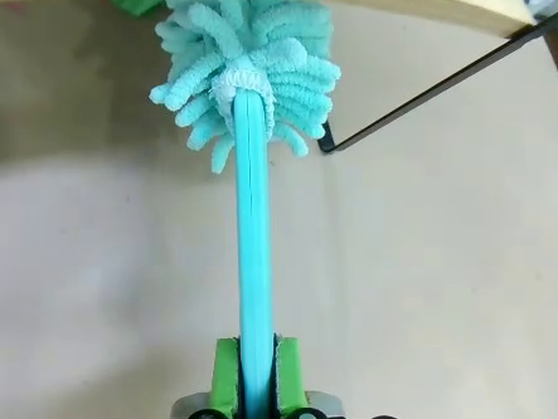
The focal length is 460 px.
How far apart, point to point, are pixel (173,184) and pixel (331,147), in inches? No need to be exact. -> It comes to 4in.
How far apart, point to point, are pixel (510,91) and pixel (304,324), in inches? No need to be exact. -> It comes to 14in.
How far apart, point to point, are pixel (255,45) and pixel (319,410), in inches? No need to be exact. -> It comes to 4in.
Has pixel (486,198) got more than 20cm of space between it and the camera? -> yes
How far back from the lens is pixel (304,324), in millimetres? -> 258mm or so.
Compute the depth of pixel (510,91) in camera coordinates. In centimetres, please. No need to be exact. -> Close to 44cm.
